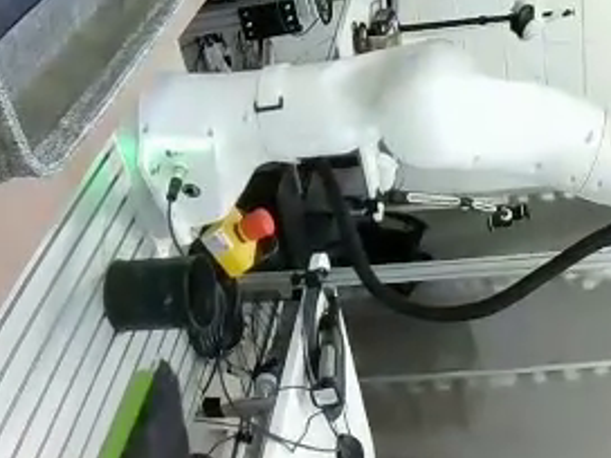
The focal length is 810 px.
The scene depth at the surface at [201, 84] is 93.4 cm.
The camera sees the surface at [499, 450] at a depth of 309.9 cm.
Checking the surface at [241, 445] against the surface at [553, 358], the farther from the camera turns out to be the surface at [553, 358].
The z-distance from the camera to the surface at [142, 185] is 94.7 cm.
